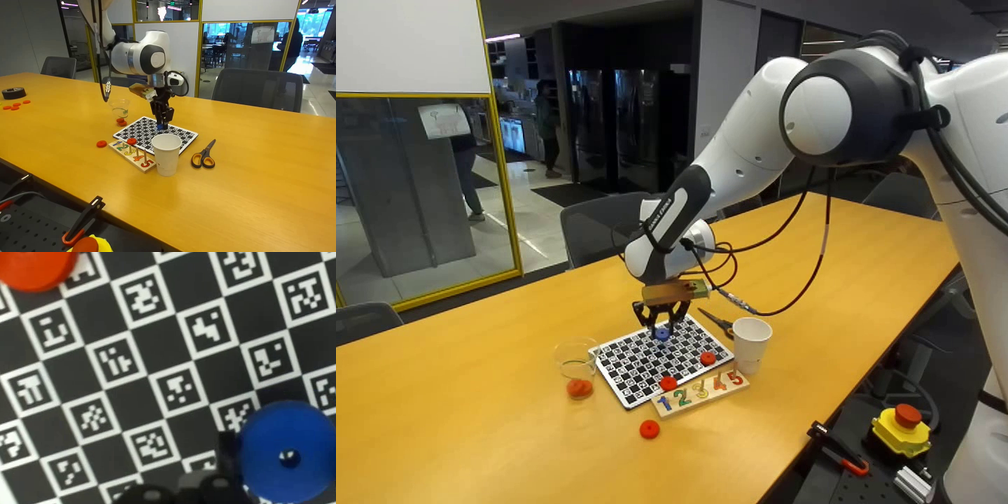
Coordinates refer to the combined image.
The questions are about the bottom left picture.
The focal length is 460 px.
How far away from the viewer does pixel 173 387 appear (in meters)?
0.19

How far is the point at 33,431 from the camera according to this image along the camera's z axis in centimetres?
20.5

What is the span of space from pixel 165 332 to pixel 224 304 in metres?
0.03

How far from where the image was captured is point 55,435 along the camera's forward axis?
0.20 metres

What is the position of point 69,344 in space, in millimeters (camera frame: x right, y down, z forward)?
(-40, -13, 192)

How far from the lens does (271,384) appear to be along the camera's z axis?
0.18 meters

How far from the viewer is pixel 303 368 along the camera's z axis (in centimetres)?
18.2

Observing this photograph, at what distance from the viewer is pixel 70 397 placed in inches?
7.81

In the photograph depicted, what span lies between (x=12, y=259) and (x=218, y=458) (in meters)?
0.10

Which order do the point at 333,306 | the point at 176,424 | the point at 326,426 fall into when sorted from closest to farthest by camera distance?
the point at 326,426 → the point at 333,306 → the point at 176,424

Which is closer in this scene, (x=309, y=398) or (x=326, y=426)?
(x=326, y=426)

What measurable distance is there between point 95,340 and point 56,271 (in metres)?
0.03

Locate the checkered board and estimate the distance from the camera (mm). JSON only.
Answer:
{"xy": [190, 271], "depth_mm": 179}

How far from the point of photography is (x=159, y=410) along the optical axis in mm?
195

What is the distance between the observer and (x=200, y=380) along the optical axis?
0.19 meters

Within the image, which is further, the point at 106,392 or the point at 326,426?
the point at 106,392

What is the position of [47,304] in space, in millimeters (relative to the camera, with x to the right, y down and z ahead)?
(-48, -29, 190)
